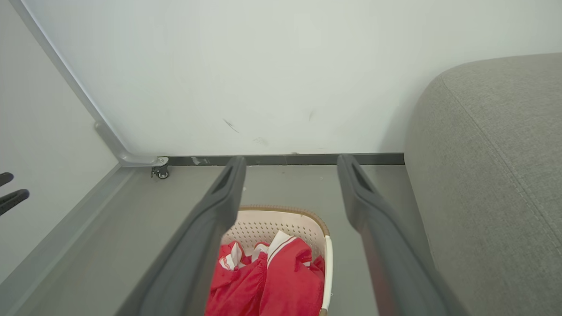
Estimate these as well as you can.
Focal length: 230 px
**Question:** Can you tell if pixel (119, 276) is closer to the camera than pixel (432, 230)?
A: Yes
B: No
**Answer:** B: No

**Question:** Distance of pixel (229, 270) from the lens?
A: 93.2 centimetres
B: 46.8 centimetres
**Answer:** B: 46.8 centimetres

**Question:** Is it pixel (473, 24) or pixel (503, 281) that's farther from the camera?
A: pixel (503, 281)
B: pixel (473, 24)
**Answer:** B: pixel (473, 24)

